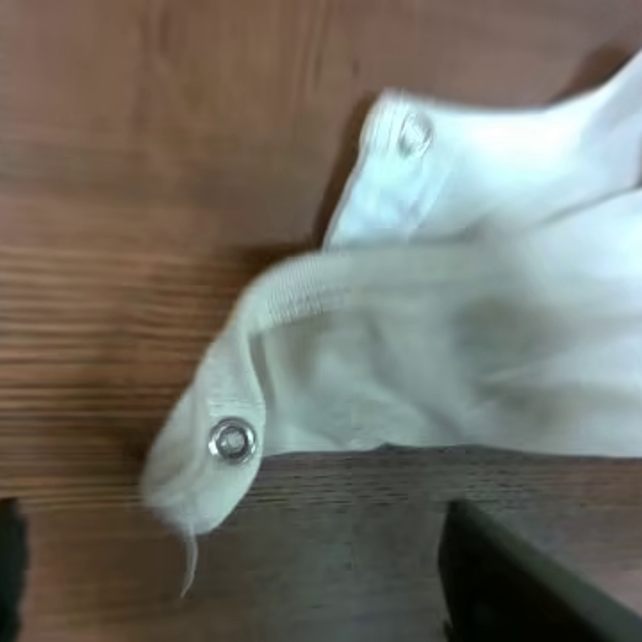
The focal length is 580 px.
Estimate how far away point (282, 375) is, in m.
0.146
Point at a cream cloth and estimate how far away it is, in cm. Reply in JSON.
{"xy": [544, 304], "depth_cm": 16.9}
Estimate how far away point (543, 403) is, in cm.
18.0
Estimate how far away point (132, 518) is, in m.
0.150
